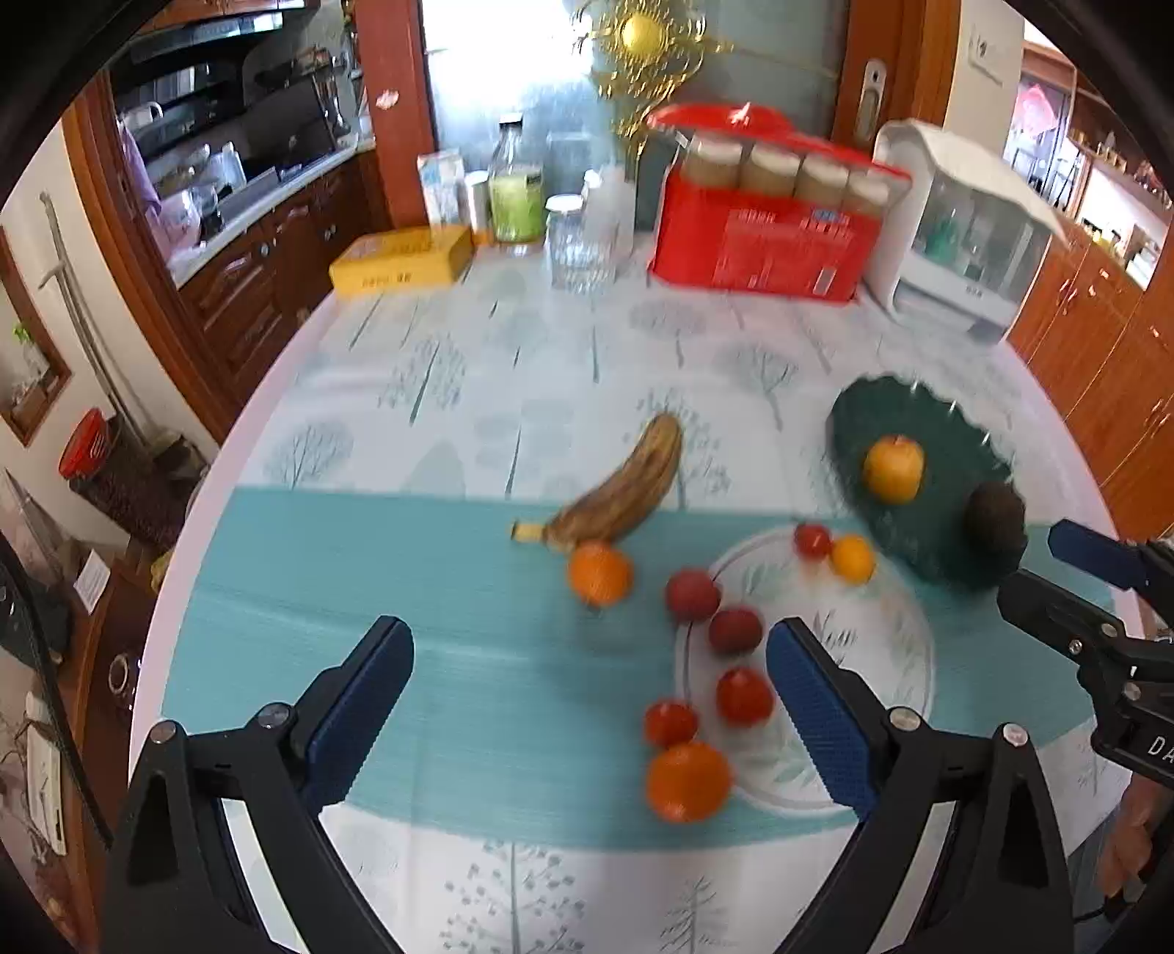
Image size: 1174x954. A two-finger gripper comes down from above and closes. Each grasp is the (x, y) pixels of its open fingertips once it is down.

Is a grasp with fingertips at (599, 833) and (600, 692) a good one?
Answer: No

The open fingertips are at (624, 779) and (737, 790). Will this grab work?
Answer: Yes

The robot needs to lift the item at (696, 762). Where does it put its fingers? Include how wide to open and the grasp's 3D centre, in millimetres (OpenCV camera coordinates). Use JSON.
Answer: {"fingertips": [[624, 761], [739, 758]], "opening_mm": 67, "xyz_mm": [55, 148, 218]}

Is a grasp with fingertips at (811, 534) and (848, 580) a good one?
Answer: No

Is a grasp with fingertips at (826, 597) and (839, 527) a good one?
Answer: Yes

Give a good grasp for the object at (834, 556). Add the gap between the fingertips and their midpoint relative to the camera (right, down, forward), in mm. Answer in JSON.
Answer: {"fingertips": [[820, 580], [839, 534]], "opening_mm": 46, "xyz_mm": [179, 43, 292]}

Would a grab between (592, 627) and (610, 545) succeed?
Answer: Yes

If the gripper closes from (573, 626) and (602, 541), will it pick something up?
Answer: Yes

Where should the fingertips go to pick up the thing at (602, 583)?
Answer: [[553, 581], [647, 588]]

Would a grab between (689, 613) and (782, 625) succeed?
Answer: No

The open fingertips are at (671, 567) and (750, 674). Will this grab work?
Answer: Yes

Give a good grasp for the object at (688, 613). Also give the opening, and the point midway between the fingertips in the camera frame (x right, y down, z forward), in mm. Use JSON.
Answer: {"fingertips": [[684, 651], [730, 593]], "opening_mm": 51, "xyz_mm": [77, 78, 268]}

